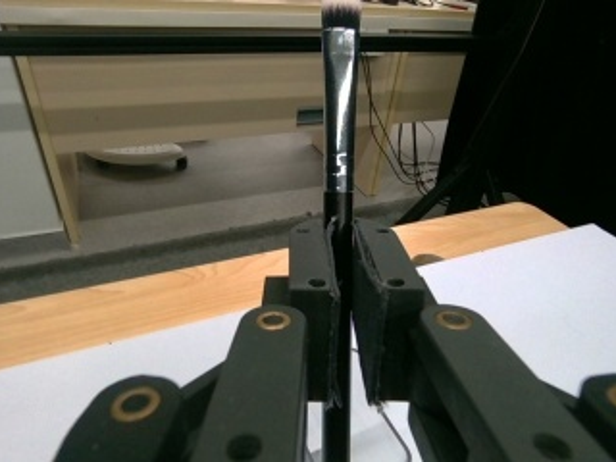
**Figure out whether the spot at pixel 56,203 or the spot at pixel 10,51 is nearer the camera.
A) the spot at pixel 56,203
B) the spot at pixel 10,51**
B) the spot at pixel 10,51

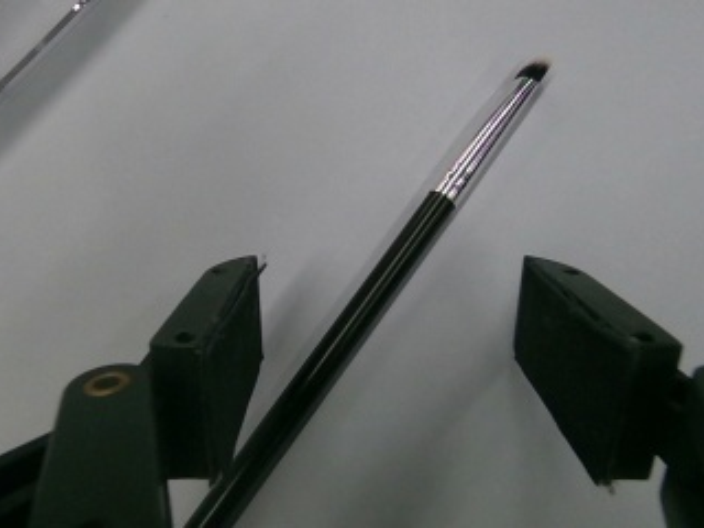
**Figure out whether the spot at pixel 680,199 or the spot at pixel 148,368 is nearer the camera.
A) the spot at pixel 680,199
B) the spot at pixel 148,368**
B) the spot at pixel 148,368

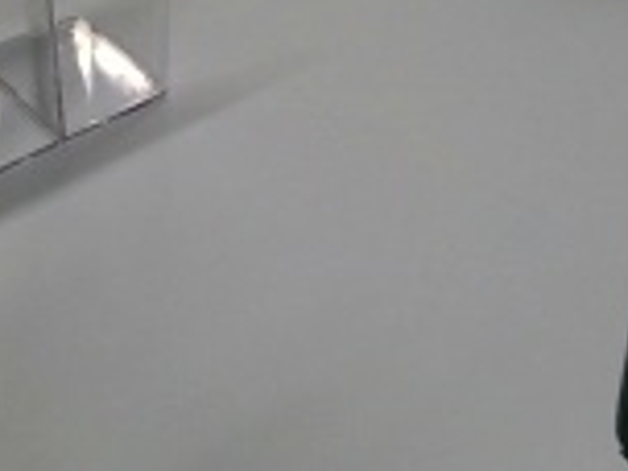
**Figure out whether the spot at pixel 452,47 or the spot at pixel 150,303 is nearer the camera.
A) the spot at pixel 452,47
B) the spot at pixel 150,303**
B) the spot at pixel 150,303

